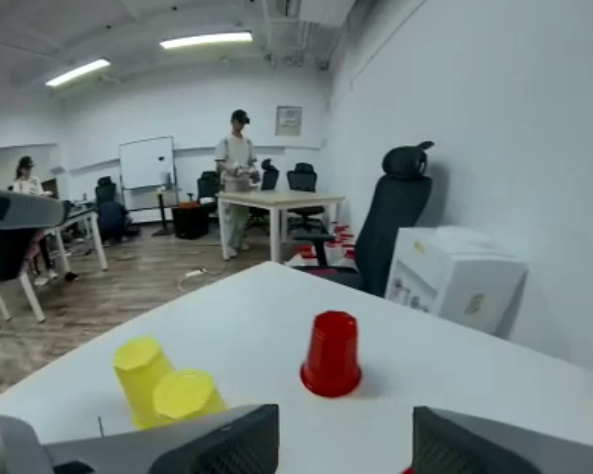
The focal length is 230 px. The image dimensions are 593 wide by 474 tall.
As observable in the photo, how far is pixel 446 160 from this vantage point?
0.888 meters

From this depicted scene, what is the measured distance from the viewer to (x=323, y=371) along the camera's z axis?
0.666 feet

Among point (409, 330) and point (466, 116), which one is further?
point (466, 116)

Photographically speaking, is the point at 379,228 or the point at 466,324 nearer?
the point at 466,324

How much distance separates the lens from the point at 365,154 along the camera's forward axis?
6.612ft

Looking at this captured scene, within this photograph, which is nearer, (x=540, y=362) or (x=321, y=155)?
(x=540, y=362)

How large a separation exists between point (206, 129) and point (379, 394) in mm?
5109

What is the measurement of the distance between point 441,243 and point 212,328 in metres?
0.545

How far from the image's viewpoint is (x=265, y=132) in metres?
4.482

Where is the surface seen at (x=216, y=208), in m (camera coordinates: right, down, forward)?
(-1.505, -0.554, 4.471)

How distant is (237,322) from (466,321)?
57.4 centimetres

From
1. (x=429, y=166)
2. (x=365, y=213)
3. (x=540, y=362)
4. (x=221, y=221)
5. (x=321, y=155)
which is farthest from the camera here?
(x=321, y=155)

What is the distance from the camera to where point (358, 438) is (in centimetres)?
15.5

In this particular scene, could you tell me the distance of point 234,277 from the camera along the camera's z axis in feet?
1.667

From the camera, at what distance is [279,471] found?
13.1 centimetres

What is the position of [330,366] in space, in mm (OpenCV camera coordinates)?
(30, 127, 200)

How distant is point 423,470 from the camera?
1.86 inches

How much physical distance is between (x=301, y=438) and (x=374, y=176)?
185.4cm

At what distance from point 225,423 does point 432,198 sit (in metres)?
1.165

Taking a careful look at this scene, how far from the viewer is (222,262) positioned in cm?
275.7

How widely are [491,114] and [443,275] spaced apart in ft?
2.134

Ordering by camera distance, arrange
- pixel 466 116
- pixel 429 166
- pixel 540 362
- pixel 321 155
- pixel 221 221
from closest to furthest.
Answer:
1. pixel 540 362
2. pixel 466 116
3. pixel 429 166
4. pixel 221 221
5. pixel 321 155

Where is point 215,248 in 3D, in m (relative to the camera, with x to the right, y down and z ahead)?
(-1.123, 0.132, 3.216)
